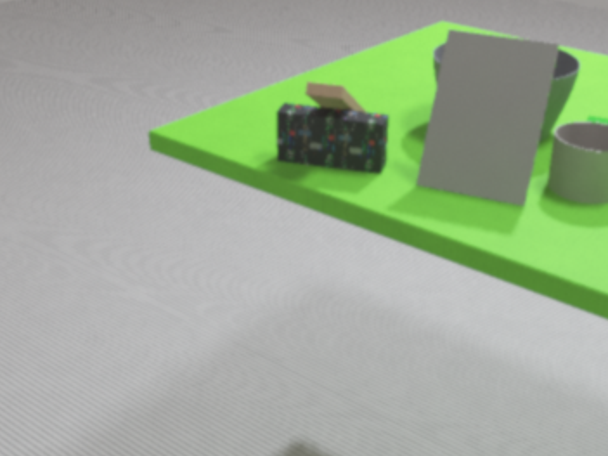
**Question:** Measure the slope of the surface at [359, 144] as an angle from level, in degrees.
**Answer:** 90

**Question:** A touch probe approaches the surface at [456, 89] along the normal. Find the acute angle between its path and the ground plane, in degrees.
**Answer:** 29

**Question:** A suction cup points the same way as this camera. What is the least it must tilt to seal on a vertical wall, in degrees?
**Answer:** 29

